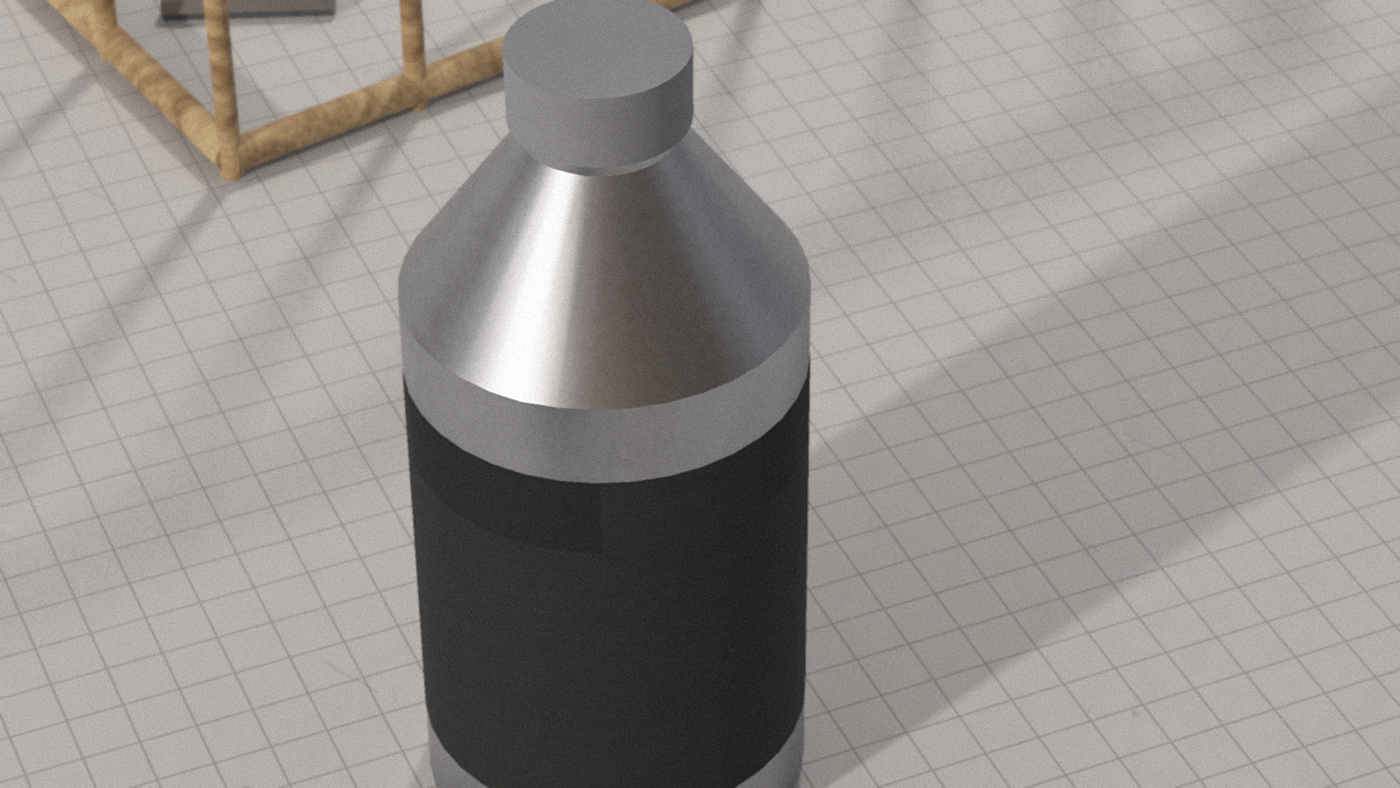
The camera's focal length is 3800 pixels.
What's the camera depth reading for the bottle at (608, 434) (meters)?
Answer: 0.603
Camera distance of the surface at (704, 61) (meters)?
Answer: 0.867
What distance is the surface at (466, 523) from the camera at (meters)?
Answer: 0.625
